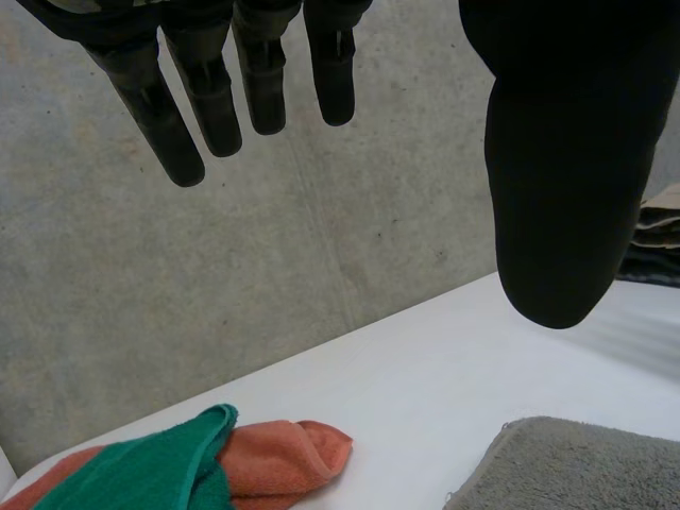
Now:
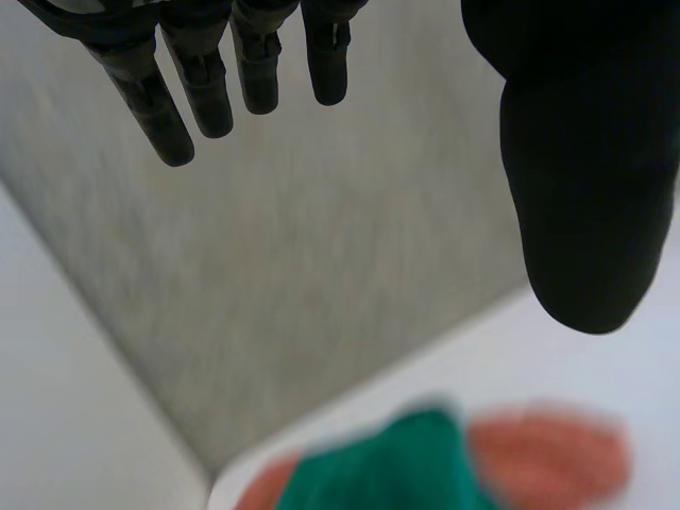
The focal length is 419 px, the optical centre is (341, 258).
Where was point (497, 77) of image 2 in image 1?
[361, 137]
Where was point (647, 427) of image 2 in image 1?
[379, 437]
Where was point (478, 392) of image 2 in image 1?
[284, 403]
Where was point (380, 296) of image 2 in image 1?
[228, 310]
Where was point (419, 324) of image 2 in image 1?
[261, 341]
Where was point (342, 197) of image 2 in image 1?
[205, 215]
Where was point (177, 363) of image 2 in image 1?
[11, 347]
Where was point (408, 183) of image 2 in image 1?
[268, 213]
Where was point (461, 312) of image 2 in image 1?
[302, 335]
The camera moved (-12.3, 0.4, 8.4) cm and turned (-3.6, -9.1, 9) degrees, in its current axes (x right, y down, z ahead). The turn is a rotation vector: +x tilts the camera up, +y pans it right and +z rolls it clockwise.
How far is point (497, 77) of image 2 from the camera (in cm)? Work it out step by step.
In image 1: (361, 137)
Lens distortion: small
Corrected for the turn = (361, 137) rotated by (3.6, 9.1, -9) degrees = (407, 99)
Shift in x = 407 − 497 = -90 px
Pixels from centre = 407 − 341 = 66 px
Depth = (focal length × move right − pixels from centre × move ahead) ÷ shift = (419 × (-12.3) − 66 × 8.4) ÷ (-90) = (-5153.7 − 554.4) ÷ (-90) = -5708.1 ÷ (-90) = 63.4 cm
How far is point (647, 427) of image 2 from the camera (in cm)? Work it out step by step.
In image 1: (379, 437)
Lens distortion: small
Corrected for the turn = (379, 437) rotated by (3.6, 9.1, -9) degrees = (472, 399)
Shift in x = 472 − 647 = -175 px
Pixels from centre = 472 − 341 = 131 px
Depth = (focal length × move right − pixels from centre × move ahead) ÷ shift = (419 × (-12.3) − 131 × 8.4) ÷ (-175) = (-5153.7 − 1100.4) ÷ (-175) = -6254.1 ÷ (-175) = 35.7 cm
